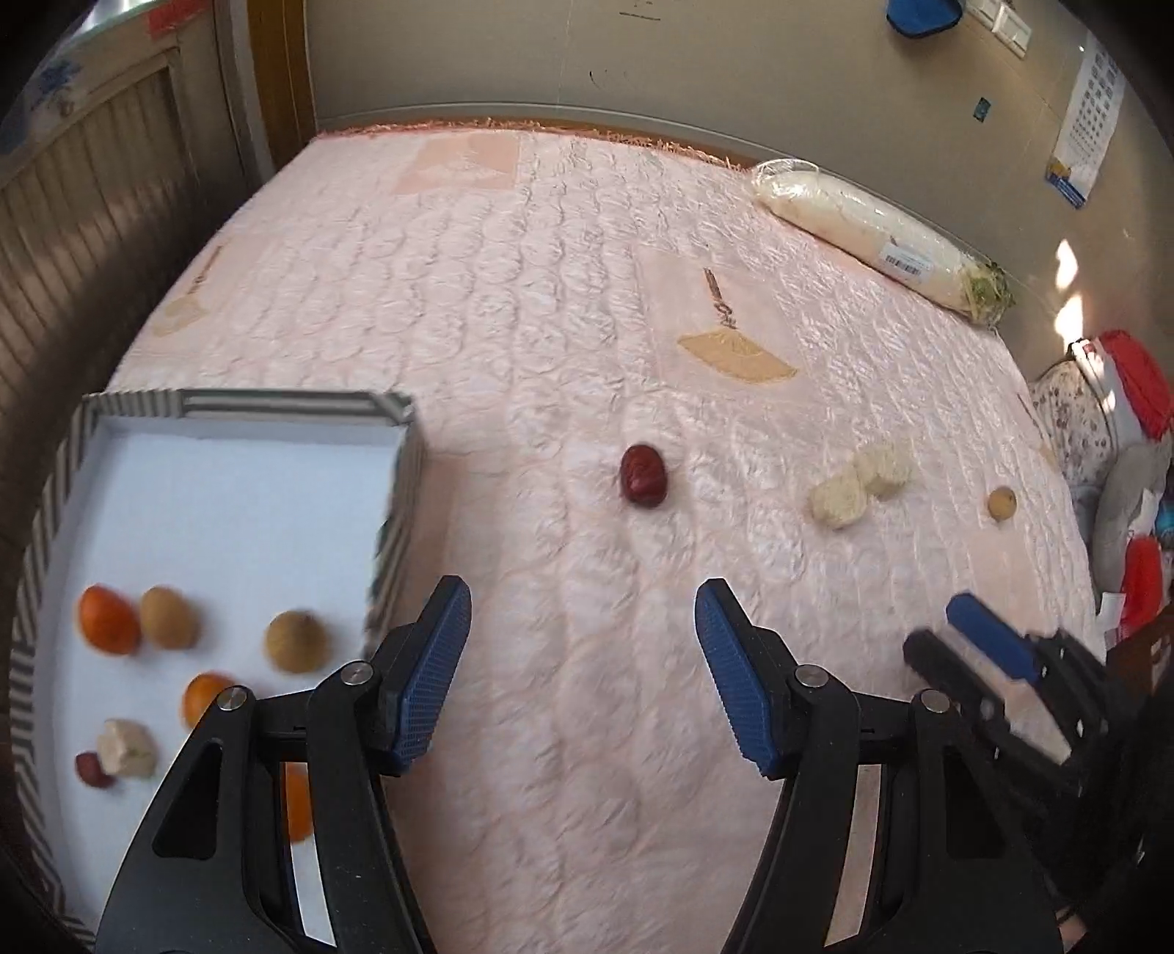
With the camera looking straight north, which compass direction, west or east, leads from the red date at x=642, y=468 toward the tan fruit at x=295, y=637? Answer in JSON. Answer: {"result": "west"}
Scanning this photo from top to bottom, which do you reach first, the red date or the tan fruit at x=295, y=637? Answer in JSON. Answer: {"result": "the red date"}
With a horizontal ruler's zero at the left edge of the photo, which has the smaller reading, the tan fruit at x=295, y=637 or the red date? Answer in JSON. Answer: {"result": "the tan fruit"}
